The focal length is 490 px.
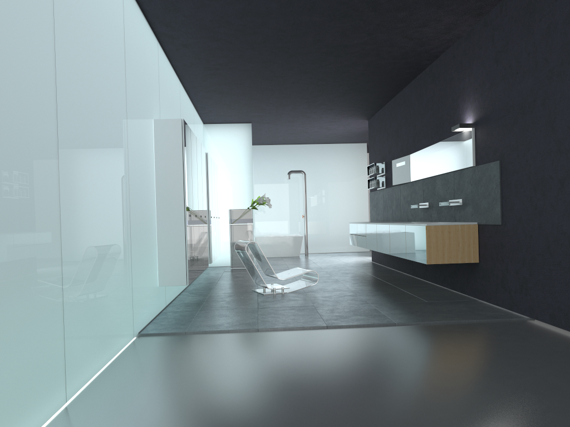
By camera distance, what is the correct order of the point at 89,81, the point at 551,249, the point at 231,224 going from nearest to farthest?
the point at 89,81 < the point at 551,249 < the point at 231,224

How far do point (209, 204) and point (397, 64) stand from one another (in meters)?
4.37

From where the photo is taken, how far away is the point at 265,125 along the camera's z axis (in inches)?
530

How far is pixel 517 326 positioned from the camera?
17.4 feet

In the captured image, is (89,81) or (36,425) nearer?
(36,425)

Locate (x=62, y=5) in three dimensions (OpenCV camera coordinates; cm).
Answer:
(-157, -154, 347)

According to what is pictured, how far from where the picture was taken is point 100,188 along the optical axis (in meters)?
4.22

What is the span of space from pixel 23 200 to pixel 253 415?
1.87 metres

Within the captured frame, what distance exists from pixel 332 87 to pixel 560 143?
18.1 feet

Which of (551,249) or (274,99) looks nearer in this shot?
(551,249)

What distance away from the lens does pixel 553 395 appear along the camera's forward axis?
3.28m

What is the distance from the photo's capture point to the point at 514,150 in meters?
5.81

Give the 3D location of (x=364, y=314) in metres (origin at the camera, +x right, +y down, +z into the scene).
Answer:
(0.97, 1.11, 6.05)

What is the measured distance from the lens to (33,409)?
9.38 ft

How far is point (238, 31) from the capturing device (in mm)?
6757

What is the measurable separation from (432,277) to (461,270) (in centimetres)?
127

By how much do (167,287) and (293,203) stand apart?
10.1 metres

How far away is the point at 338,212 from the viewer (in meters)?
17.1

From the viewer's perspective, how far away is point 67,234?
3456 mm

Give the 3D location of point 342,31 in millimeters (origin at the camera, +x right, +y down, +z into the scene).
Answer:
(801, -2677, 6863)

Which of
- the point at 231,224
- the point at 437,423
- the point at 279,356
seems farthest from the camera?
the point at 231,224

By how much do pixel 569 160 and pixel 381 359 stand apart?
2701mm
